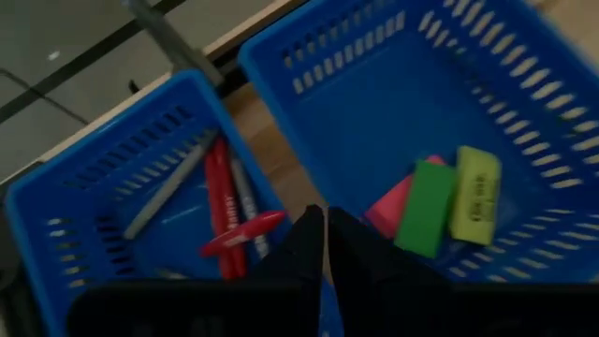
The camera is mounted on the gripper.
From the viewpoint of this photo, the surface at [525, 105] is 14.3 centimeters away.
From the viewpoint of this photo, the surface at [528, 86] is 13.8 centimeters away.
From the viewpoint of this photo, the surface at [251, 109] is 19.3 centimeters away.
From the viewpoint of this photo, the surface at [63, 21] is 133.9 centimeters away.
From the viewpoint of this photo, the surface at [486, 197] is 15.3 centimeters away.
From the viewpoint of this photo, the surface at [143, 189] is 18.6 centimeters away.
